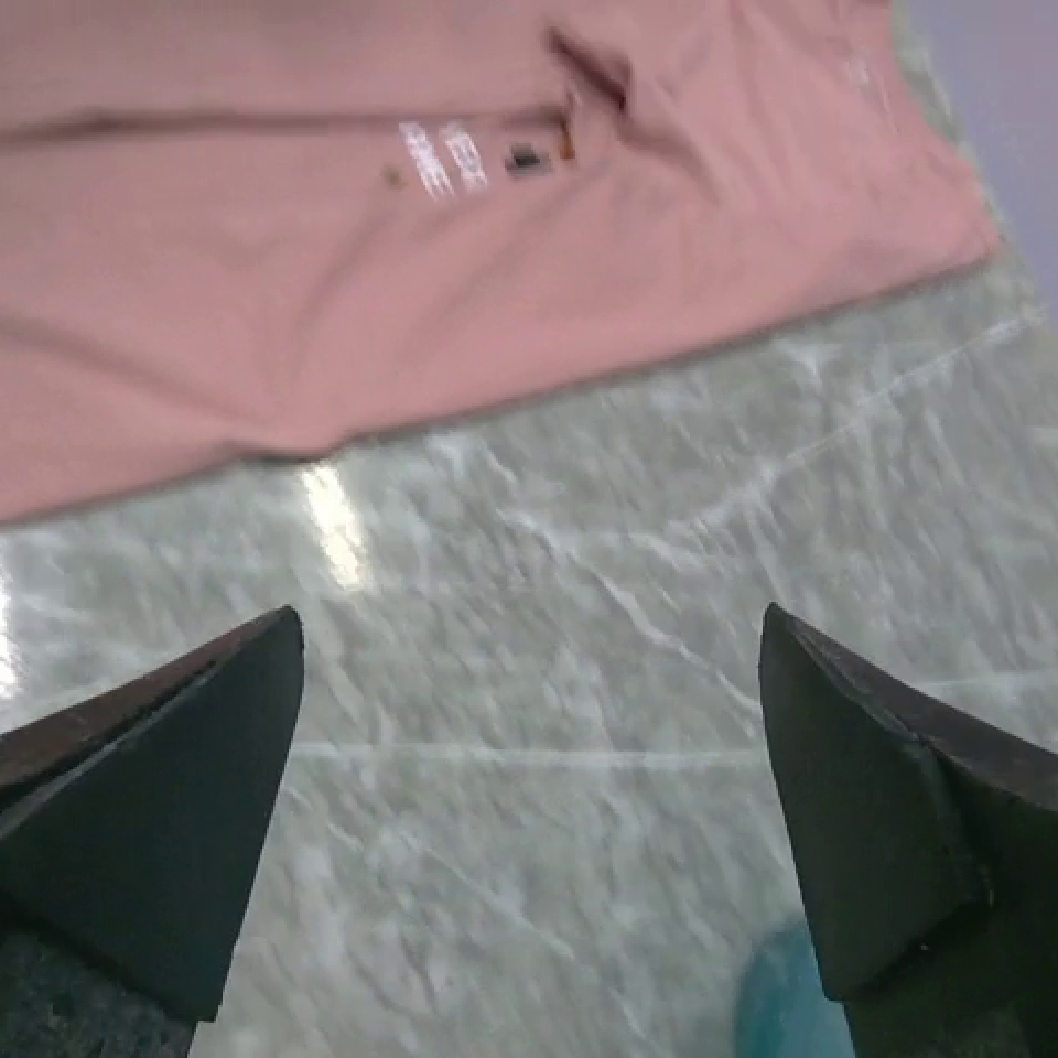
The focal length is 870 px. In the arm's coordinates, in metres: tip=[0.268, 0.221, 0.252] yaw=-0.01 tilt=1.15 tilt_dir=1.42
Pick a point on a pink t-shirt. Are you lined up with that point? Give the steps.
Pink t-shirt: at (159, 241)
Spot straight below the gripper: (382, 700)
Error right in the picture ~ -0.112 m
Error up in the picture ~ 0.203 m
Picture right, in the arm's axes = (cos(yaw), sin(yaw)) = (cos(-0.01), sin(-0.01)) = (1.000, -0.010)
Picture up, in the arm's axes = (-sin(yaw), cos(yaw)) = (0.010, 1.000)
Move = error right * picture right + error up * picture up = -0.112 * (1.000, -0.010) + 0.203 * (0.010, 1.000) = (-0.110, 0.204) m
Goal = tip + move = (0.268, 0.221) + (-0.110, 0.204) = (0.158, 0.425) m
Length of the move = sqrt((-0.110)**2 + 0.204**2) = 0.232 m
Lined up (within 0.02 m)? 0.232 >= 0.02, so no
